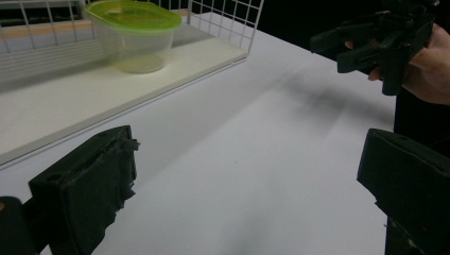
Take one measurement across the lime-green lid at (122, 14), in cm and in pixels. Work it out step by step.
Real size: about 10.4 cm
Edges: (87, 12), (181, 20)
Apparent size = sqrt((181 - 87)^2 + (20 - 12)^2) = 94 px
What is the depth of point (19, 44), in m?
0.283
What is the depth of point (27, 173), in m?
0.175
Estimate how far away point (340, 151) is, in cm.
27.8
